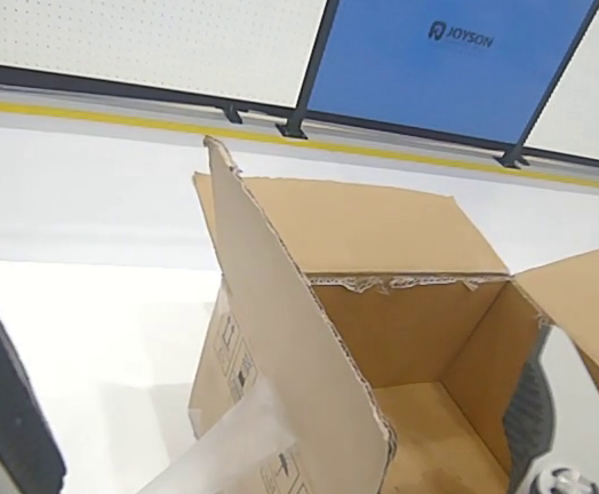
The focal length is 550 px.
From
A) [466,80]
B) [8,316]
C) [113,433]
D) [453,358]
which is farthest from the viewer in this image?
[466,80]

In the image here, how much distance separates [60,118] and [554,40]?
2.467 metres

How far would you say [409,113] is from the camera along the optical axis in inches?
117.36

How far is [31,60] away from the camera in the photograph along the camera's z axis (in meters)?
2.179

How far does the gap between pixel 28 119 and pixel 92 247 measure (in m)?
0.826

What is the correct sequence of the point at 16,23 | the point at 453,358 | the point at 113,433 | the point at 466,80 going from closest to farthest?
the point at 113,433 → the point at 453,358 → the point at 16,23 → the point at 466,80

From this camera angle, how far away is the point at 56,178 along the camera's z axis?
1844 millimetres

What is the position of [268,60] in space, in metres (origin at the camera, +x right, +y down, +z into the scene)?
(-0.142, -0.836, 2.543)

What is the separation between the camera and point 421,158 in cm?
299.2

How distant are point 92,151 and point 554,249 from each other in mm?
2043

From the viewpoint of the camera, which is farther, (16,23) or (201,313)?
(16,23)

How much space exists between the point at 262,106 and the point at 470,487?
7.793 ft

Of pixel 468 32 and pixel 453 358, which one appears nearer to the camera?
pixel 453 358

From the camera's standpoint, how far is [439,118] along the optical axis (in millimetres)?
3050

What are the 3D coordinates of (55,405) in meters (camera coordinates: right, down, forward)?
(-0.211, 0.137, 0.448)

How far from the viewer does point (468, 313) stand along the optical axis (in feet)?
1.814

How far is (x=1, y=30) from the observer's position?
2.081 metres

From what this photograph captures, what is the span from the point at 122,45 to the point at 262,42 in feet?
1.972

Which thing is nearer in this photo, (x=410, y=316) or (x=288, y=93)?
(x=410, y=316)

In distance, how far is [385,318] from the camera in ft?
1.656

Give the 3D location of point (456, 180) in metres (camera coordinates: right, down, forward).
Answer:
(0.801, -0.336, 2.900)

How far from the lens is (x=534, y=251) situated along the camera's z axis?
2.483m

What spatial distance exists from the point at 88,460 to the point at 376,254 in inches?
11.82
